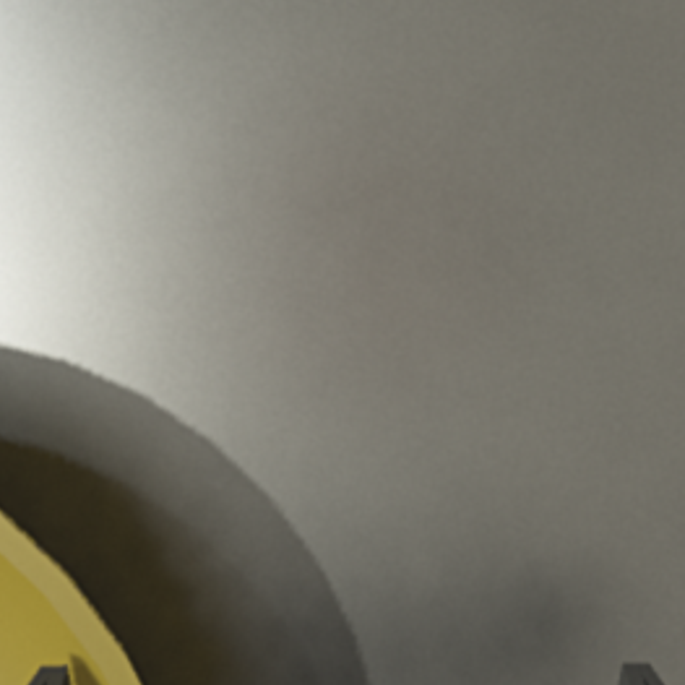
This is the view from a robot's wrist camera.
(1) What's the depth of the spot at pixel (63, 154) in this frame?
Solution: About 14.7cm.
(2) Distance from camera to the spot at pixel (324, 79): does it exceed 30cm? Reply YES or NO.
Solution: NO.
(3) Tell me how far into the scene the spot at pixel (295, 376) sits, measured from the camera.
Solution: About 15.0cm.
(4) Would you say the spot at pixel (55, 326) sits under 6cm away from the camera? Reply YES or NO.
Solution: NO.
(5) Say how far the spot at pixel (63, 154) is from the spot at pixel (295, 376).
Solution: About 4.2cm.
